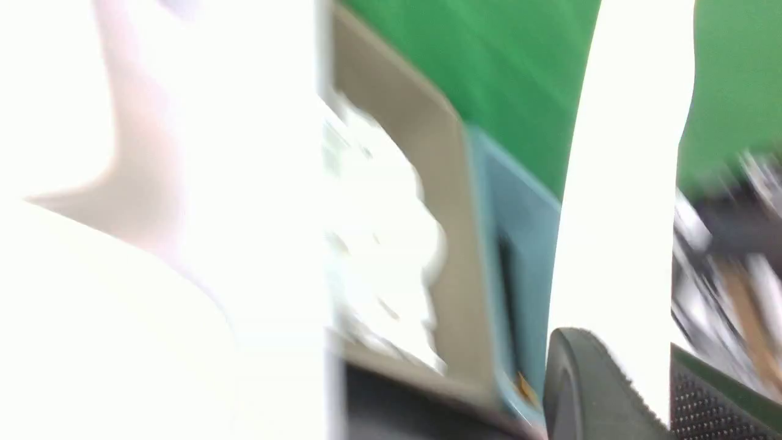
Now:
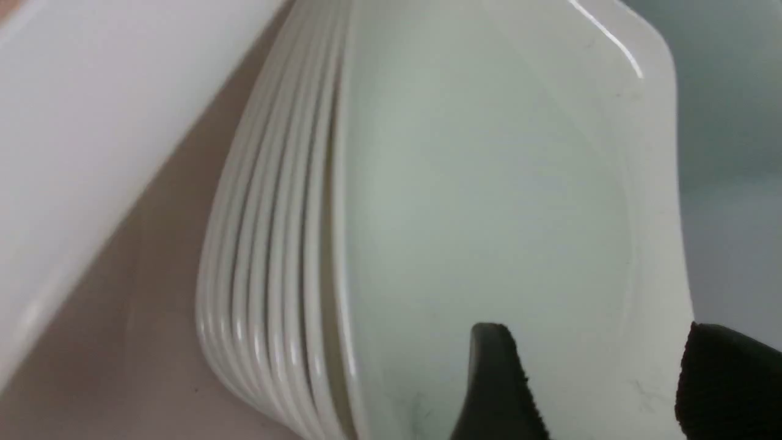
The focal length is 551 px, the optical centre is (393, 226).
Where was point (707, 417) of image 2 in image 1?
on the gripper
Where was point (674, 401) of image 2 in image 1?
on the gripper
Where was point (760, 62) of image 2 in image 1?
out of view
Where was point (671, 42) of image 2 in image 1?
out of view
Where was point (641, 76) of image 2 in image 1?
out of view
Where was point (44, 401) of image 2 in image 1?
out of view
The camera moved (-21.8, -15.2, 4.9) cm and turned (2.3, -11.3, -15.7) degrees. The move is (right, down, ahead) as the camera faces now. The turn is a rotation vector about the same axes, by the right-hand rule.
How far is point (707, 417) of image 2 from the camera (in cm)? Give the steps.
Same point in image 1: it moves with the camera, so can't triangulate
Depth by eye ~ 9.9 cm
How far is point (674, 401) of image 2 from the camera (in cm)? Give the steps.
Same point in image 1: it moves with the camera, so can't triangulate
Depth by eye ~ 11.0 cm
